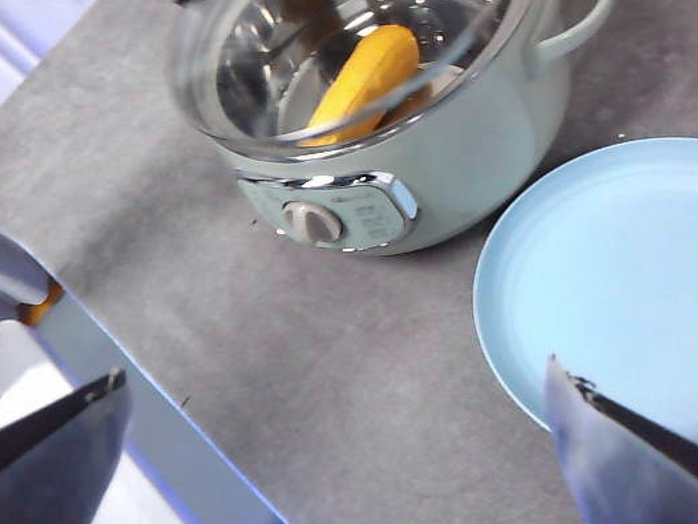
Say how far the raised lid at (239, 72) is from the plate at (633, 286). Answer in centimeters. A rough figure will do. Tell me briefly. About 30 centimetres, straight-line.
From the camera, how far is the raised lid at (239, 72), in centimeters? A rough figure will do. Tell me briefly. 43 centimetres or so.
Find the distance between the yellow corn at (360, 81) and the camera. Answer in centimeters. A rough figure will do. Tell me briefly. It's about 41 centimetres away.
